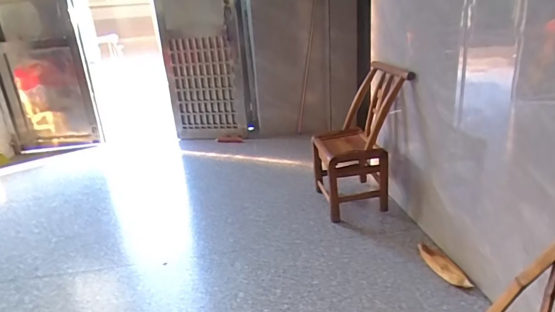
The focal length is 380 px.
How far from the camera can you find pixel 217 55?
2230 mm

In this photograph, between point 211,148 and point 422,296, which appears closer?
point 422,296

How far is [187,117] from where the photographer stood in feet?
8.16

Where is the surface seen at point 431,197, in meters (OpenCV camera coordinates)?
(0.578, 0.156, 1.421)

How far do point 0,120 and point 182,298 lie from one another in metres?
1.89

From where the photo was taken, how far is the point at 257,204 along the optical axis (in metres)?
1.77

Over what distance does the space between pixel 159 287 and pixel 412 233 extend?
0.95 meters

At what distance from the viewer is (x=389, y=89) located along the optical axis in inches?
59.54

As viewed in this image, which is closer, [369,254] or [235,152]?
[369,254]

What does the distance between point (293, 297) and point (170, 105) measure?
1630 millimetres

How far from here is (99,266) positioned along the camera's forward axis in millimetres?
1394

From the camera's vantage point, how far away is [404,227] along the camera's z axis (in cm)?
152.5

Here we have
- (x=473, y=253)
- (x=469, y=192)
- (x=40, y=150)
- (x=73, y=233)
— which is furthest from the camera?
(x=40, y=150)

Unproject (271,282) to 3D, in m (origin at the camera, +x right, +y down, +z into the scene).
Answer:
(-0.021, 0.429, 1.290)

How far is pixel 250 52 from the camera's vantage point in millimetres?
2390

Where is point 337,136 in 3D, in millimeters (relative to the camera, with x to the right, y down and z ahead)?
(266, -86, 1689)

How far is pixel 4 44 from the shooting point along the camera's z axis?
222.0cm

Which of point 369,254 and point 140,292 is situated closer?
point 140,292

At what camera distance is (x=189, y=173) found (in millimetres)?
2145

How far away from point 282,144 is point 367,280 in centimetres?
148.5

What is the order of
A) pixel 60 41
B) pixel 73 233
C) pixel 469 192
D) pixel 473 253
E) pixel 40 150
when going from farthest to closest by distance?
pixel 40 150 → pixel 60 41 → pixel 73 233 → pixel 469 192 → pixel 473 253

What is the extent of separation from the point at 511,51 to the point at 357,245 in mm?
1833

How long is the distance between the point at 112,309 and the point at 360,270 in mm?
821
